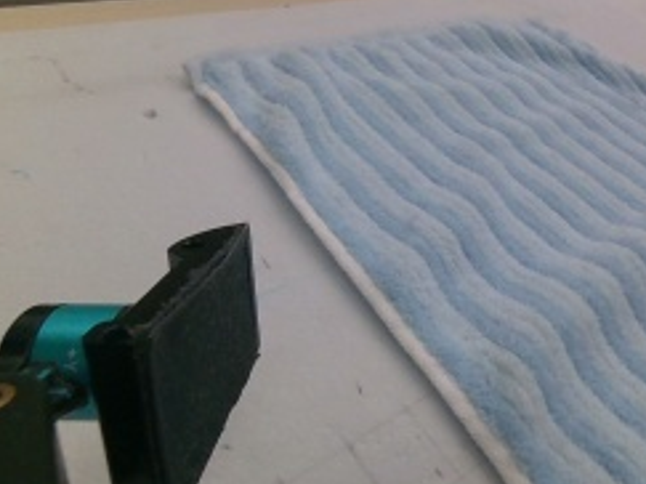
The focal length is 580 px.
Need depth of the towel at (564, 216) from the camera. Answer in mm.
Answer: approx. 237 mm
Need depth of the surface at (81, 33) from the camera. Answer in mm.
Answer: approx. 308 mm
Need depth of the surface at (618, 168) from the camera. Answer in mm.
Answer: approx. 271 mm
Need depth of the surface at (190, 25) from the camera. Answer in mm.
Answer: approx. 330 mm
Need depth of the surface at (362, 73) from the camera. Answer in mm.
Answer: approx. 312 mm
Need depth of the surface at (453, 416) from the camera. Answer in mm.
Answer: approx. 163 mm
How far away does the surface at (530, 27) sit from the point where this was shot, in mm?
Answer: approx. 387 mm
